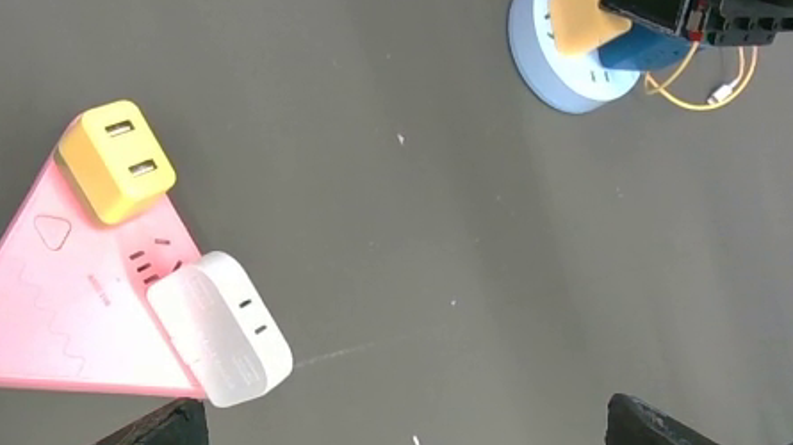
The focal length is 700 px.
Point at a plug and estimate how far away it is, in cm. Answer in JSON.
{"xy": [111, 157], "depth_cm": 27.8}
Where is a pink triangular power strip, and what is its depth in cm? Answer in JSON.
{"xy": [56, 317], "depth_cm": 29.8}
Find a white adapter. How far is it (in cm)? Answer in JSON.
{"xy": [221, 330], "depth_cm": 29.7}
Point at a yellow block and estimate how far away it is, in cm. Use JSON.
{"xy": [587, 27], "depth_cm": 43.6}
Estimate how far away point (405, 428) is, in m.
0.42
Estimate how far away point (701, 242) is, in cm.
55.3
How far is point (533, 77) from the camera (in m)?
0.47
